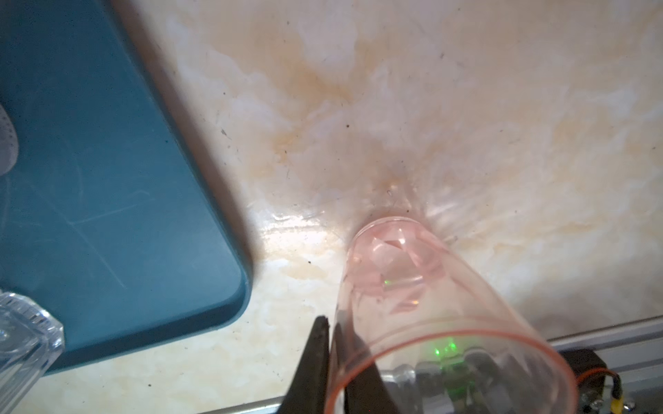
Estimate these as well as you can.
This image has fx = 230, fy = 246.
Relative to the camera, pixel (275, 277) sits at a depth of 14.8 centimeters.
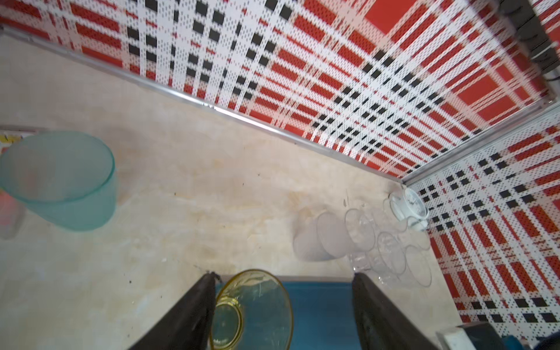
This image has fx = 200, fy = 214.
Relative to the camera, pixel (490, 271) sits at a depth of 59.2 centimeters.
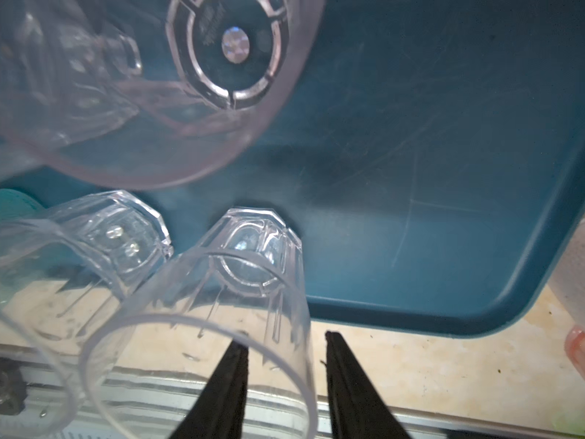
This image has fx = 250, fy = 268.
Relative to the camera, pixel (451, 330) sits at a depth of 17.4 centimeters.
